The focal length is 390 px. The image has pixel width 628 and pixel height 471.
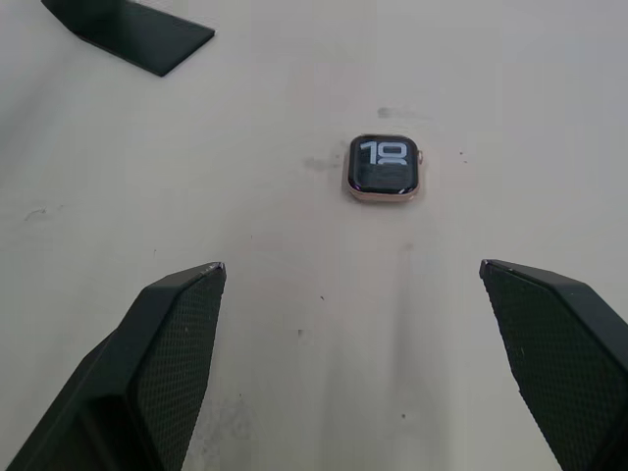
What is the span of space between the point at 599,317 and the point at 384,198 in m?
0.119

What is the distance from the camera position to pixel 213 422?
0.445ft

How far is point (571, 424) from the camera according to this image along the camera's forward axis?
0.068 metres

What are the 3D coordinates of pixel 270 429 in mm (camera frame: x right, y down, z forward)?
(-16, 70, 134)

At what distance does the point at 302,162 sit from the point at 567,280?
0.475 feet

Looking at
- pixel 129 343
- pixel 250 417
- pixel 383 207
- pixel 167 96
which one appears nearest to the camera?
pixel 129 343

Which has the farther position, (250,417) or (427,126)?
(427,126)

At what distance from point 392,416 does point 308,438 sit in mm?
31

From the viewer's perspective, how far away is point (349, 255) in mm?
171

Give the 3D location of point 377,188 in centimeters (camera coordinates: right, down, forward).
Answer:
(2.9, -1.9, 17.7)

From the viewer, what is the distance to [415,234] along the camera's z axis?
0.575ft

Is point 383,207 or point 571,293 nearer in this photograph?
point 571,293

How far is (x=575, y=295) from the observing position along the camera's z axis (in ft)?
0.234

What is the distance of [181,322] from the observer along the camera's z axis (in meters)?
0.073

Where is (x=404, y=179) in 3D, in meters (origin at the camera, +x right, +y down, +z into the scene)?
(0.041, -0.023, 0.177)

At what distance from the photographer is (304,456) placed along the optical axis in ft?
0.425

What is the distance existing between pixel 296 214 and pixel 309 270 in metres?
0.031

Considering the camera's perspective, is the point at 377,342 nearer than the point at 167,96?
Yes

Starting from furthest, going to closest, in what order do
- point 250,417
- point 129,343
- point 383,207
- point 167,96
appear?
point 167,96 → point 383,207 → point 250,417 → point 129,343

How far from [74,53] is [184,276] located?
0.866 ft

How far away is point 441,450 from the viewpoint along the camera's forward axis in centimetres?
12.7

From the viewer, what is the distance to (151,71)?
0.810 feet

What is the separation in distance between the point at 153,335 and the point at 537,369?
7.5cm
